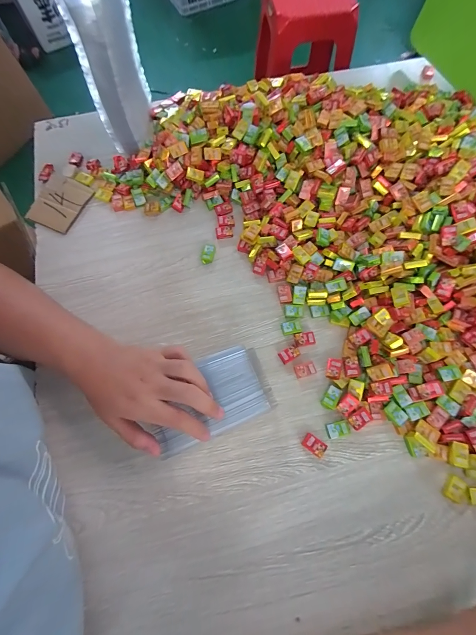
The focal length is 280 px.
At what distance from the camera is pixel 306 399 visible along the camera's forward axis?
13.93 inches

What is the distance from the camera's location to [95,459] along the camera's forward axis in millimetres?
331

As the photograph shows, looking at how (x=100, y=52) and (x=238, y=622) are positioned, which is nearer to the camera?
(x=238, y=622)

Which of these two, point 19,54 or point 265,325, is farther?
point 19,54

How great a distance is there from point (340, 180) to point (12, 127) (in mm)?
1942

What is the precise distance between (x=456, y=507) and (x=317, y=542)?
0.166 m

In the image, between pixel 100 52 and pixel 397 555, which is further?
pixel 100 52

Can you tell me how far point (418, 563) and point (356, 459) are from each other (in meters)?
0.116

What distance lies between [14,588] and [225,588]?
0.638 feet

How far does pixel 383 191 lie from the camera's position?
0.421 meters

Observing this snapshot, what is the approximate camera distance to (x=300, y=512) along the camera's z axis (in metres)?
0.313

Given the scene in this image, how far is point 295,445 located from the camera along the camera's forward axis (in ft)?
1.103

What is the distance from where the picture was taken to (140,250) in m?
0.428

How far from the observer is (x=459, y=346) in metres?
0.369

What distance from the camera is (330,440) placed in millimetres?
337

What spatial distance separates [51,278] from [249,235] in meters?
0.301

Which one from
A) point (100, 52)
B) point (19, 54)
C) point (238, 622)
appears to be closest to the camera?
point (238, 622)

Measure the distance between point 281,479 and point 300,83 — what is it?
598 mm

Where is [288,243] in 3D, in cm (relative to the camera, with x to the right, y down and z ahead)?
(7.5, -10.9, 40.6)

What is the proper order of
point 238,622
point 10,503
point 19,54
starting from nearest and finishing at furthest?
point 10,503 < point 238,622 < point 19,54

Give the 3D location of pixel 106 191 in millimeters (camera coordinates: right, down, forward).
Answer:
(-217, -208, 456)

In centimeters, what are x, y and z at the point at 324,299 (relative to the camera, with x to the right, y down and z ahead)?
(12.0, -2.6, 38.4)

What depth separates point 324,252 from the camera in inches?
15.50
